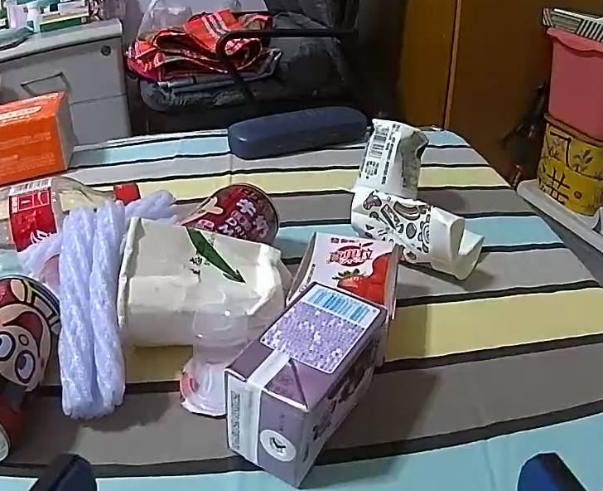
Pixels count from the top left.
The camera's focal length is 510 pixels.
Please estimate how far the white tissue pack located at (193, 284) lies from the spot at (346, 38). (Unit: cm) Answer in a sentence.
The distance separating the white tissue pack located at (193, 284) and the spot at (346, 38) is roughly 87.3 centimeters.
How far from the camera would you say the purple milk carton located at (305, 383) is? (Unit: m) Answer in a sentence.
In camera coordinates, the purple milk carton located at (305, 383) has a depth of 0.175 meters.
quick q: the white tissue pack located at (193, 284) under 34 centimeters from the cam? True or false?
True.
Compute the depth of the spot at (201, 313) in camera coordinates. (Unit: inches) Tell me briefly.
The spot at (201, 313) sits 9.1 inches from the camera.
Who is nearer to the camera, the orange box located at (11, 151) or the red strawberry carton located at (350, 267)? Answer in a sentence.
For the orange box located at (11, 151) versus the red strawberry carton located at (350, 267), closer to the camera is the red strawberry carton.
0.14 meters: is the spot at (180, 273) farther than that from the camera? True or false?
True.
